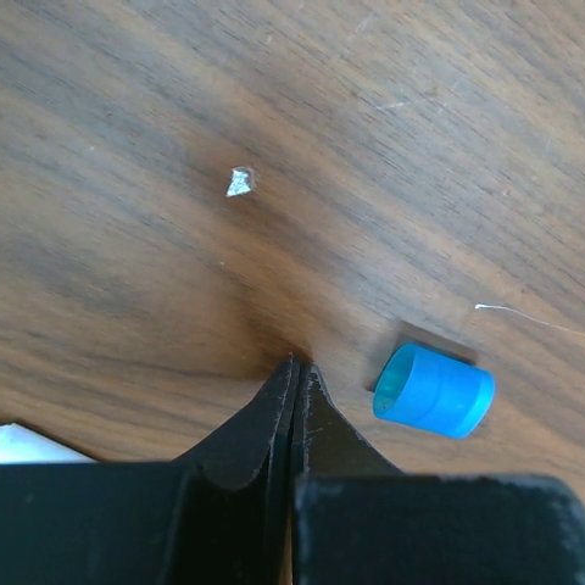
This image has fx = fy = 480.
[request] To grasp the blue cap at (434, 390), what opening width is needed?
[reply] 2.4 cm
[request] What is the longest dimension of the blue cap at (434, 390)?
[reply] 3.5 cm
